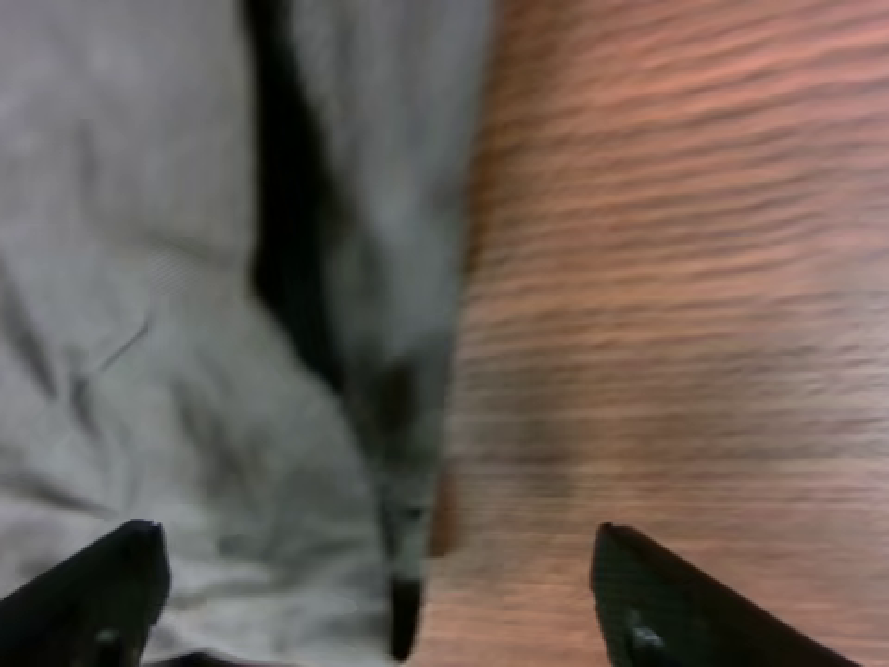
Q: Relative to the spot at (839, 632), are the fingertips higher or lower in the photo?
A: higher
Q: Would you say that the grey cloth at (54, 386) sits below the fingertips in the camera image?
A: no
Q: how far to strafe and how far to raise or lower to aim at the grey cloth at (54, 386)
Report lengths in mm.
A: left 67 mm, up 10 mm
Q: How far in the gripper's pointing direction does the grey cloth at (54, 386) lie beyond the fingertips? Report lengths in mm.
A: about 35 mm
